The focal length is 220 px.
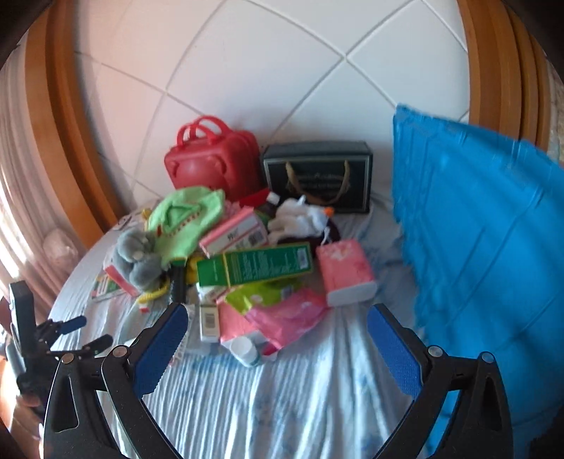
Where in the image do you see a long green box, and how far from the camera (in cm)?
(254, 265), 31.7 cm

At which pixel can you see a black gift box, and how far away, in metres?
(317, 173), 0.506 metres

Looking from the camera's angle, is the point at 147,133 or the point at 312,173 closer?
the point at 312,173

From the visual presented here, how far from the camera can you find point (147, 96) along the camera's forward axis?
0.55 metres

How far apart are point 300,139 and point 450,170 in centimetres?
54.9

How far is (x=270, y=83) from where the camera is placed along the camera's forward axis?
0.53 meters

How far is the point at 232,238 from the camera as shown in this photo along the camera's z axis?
1.237 feet

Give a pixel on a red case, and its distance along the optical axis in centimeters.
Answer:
(212,159), 50.4 centimeters

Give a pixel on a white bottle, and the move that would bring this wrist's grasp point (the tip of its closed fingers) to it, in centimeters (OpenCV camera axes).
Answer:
(245, 350), offset (-4.6, 11.6, 14.6)

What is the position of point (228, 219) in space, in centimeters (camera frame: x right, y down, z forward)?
(-8.9, -3.9, 39.3)

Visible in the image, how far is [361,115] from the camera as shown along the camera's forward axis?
0.56 meters

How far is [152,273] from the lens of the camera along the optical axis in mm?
376

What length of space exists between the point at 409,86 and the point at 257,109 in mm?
496

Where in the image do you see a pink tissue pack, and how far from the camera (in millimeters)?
(345, 272), 351 millimeters

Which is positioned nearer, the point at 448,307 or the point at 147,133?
the point at 448,307

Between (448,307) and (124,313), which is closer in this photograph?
(448,307)

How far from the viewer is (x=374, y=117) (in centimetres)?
55.1

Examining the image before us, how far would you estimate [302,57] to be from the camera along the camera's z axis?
46.3 cm

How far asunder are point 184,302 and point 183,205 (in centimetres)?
20.2

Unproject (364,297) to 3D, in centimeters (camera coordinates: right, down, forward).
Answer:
(15.1, 9.8, 34.8)

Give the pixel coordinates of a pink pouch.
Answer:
(286, 314)

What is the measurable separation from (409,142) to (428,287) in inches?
8.79

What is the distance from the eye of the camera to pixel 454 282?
0.15m
